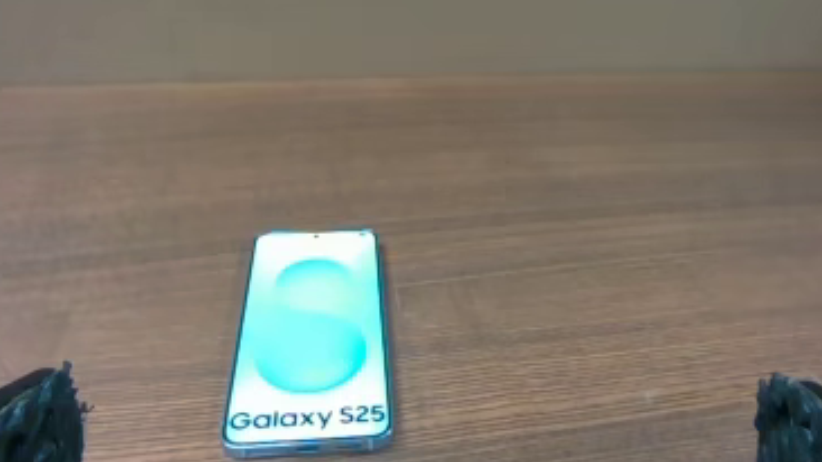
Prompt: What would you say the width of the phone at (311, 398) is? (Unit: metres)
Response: I'd say 0.069 metres.

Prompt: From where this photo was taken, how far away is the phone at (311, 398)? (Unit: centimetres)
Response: The depth is 30.9 centimetres.

